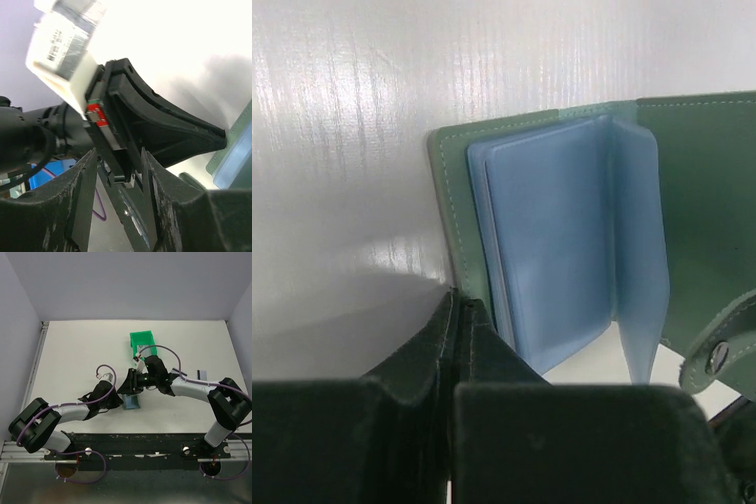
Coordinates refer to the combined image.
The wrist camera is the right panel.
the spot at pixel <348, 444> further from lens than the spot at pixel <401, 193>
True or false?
false
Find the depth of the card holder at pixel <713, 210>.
144 mm
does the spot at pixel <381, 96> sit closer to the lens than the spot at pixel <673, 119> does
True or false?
true
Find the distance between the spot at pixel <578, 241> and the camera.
161 mm
